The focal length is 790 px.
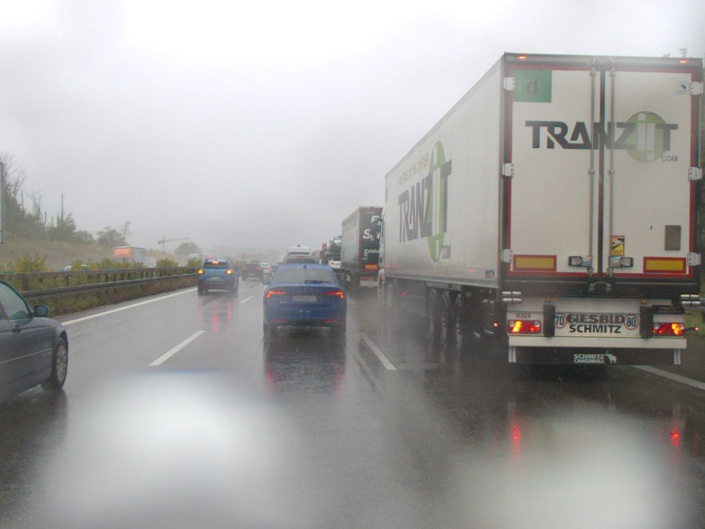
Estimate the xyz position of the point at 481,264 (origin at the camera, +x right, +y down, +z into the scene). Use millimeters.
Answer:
(1650, 5, 10237)

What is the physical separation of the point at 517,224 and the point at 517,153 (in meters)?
0.85

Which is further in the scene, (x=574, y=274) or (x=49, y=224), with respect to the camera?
(x=49, y=224)

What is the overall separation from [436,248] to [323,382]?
243 inches

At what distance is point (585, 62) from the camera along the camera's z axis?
1012cm

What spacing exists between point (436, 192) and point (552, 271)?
5.72 ft

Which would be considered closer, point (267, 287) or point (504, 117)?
point (504, 117)

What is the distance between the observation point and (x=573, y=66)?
10167mm

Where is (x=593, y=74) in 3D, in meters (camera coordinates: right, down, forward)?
(3.04, -2.28, 10.13)

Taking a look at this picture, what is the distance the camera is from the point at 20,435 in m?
19.8

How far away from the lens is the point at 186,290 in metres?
41.0

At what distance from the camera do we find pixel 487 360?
1012cm

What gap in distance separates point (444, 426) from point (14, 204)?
1451 centimetres

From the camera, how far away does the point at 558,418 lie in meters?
7.91

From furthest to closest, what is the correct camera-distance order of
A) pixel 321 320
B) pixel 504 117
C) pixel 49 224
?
pixel 49 224
pixel 321 320
pixel 504 117

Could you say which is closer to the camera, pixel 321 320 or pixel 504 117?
pixel 504 117

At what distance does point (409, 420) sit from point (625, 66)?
508cm

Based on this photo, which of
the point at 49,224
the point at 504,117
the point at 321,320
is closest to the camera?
the point at 504,117

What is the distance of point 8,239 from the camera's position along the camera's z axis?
20.0 m

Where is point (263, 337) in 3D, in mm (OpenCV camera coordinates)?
(-1752, 1366, 15634)

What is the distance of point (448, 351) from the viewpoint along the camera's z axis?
10.1m

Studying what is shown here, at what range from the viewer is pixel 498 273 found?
10235 mm

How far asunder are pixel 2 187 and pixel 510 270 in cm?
1482
